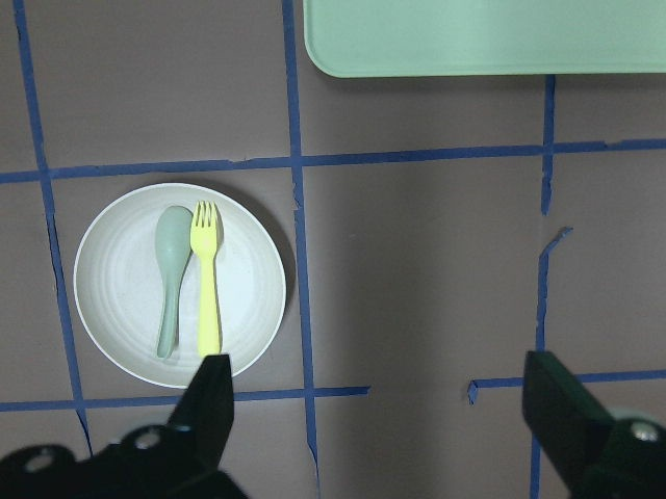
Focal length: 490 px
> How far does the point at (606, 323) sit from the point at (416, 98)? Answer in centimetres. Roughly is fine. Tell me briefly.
About 30 cm apart.
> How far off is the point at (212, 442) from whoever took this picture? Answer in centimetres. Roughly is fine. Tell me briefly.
Close to 12 cm.
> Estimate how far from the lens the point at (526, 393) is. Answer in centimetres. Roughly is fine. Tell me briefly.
14 cm from the camera.
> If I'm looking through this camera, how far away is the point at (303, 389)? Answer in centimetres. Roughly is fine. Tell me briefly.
51 cm from the camera.
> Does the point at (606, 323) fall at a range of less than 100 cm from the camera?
yep
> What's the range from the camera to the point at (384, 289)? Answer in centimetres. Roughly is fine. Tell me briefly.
Maybe 49 cm.
